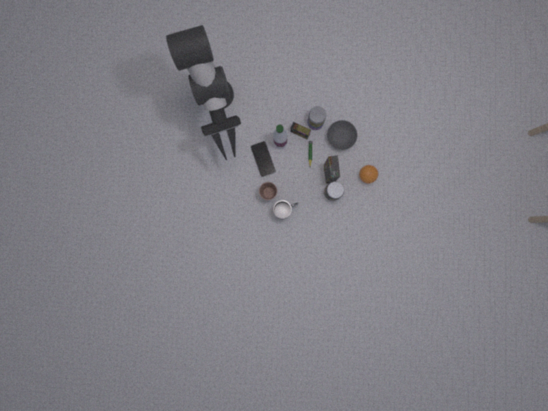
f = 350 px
Measure how far the mug seen at (283, 209) and the box seen at (300, 130) are from each other.
(a) 0.76m (b) 1.67m (c) 3.66m (d) 0.35m
(d)
The surface at (295, 129) is how far from the camera?
(a) 1.50m (b) 2.18m
(a)
Of the surface at (198, 96) and the mug seen at (283, 209), which one is farther from the camera?
(a) the surface at (198, 96) (b) the mug seen at (283, 209)
(b)
Give the 3D distance separating the surface at (295, 129) and the can seen at (316, 118).
(a) 0.15m (b) 0.10m
(b)
What distance is there between the surface at (209, 56) and the surface at (336, 167)?
(a) 1.11m (b) 0.35m (c) 0.62m (d) 1.98m
(c)
Camera-to-can seen at (316, 118) range?
(a) 1.46m (b) 0.88m
(a)
depth check: the surface at (270, 77) beyond the surface at (336, 167)?
(a) No (b) Yes
(b)
Any idea how far the surface at (270, 77) is from the surface at (198, 96)?
(a) 0.56m (b) 0.86m
(a)
